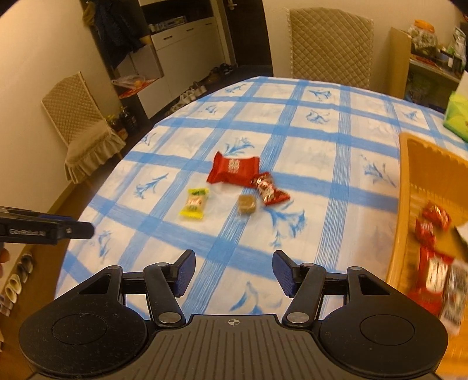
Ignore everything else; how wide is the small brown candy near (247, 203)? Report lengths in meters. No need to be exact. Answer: Approximately 0.02 m
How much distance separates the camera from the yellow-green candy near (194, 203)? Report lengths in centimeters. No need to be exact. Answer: Approximately 28 cm
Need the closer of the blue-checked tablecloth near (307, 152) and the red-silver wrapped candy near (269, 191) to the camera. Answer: The red-silver wrapped candy
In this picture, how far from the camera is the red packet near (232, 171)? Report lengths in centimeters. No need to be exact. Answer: Approximately 29 cm
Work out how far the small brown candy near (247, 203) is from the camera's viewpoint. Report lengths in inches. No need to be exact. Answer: Approximately 10 in
